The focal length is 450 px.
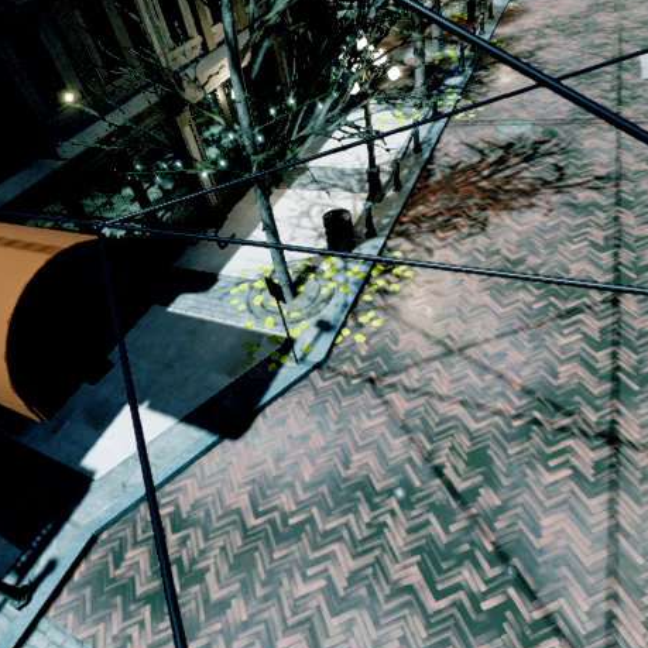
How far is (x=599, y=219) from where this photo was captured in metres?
9.76

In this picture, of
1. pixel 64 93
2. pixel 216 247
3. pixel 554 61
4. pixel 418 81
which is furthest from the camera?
pixel 554 61

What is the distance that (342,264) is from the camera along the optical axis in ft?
32.3

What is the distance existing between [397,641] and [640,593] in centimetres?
269

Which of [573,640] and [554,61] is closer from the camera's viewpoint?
[573,640]

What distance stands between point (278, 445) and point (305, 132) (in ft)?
17.0

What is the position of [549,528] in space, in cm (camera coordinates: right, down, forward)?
(273, 250, 591)

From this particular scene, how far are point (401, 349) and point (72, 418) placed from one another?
6.13m

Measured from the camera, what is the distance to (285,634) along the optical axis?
549 centimetres

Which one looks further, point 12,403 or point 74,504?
point 74,504

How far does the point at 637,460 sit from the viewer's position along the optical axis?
6.33 metres

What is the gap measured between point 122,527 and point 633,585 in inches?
257

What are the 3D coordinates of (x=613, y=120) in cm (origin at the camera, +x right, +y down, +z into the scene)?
(85, -61, 140)

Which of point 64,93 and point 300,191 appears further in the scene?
point 300,191

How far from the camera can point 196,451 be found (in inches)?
283

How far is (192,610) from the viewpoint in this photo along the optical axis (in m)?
5.78

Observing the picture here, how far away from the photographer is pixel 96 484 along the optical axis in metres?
7.03

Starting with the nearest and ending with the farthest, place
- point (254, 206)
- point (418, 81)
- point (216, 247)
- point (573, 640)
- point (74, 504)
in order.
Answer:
point (573, 640) → point (74, 504) → point (216, 247) → point (254, 206) → point (418, 81)

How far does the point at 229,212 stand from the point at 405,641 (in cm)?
1022

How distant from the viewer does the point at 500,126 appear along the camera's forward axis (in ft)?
43.4

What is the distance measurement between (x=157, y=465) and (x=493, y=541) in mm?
4924

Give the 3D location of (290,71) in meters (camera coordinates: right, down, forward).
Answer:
(-1.08, -7.74, 13.47)

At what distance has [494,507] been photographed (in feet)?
20.2
